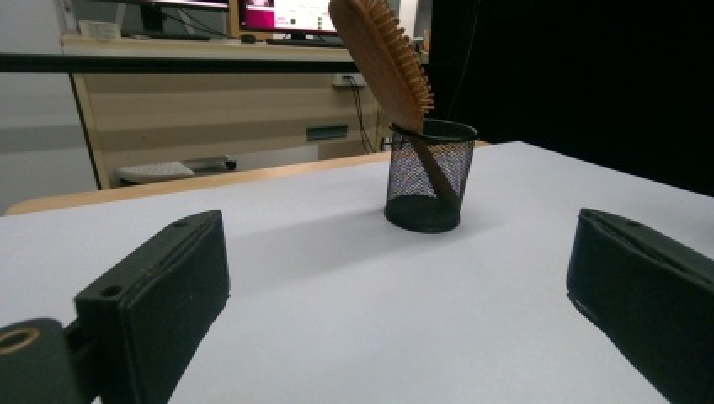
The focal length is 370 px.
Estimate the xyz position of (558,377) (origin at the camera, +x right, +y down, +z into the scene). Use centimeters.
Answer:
(11.8, 10.4, 21.4)

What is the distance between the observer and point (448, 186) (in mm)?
355

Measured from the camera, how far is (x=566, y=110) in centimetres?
139.6

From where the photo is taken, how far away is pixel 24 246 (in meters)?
0.30

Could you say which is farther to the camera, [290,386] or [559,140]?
[559,140]

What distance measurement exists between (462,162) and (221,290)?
0.30m

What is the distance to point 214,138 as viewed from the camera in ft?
4.74

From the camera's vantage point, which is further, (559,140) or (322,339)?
(559,140)

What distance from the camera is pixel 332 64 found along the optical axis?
1248 mm

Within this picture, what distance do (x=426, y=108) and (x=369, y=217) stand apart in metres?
0.13

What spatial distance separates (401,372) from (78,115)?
1.36m

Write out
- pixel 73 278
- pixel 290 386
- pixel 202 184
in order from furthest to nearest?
pixel 202 184 → pixel 73 278 → pixel 290 386

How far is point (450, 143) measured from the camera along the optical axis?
1.092ft

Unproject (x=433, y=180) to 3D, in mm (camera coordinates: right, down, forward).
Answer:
(73, -20, 351)

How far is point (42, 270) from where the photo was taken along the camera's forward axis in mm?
278

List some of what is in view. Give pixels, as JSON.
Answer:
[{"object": "shared mesh cup", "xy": [421, 187]}]

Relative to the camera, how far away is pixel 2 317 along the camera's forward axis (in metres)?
0.23

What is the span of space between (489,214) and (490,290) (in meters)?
0.15
